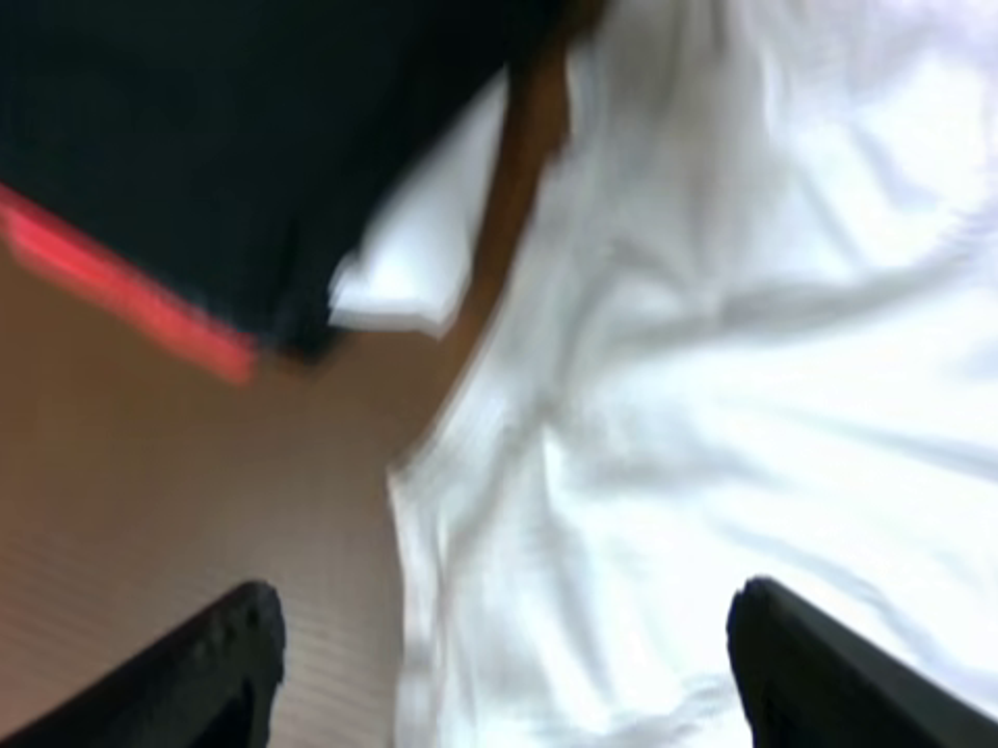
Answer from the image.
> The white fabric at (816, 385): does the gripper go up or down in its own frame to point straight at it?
down
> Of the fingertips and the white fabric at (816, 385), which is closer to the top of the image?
the white fabric at (816, 385)
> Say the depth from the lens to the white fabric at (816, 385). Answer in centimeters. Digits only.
28.7
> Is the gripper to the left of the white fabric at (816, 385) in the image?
yes
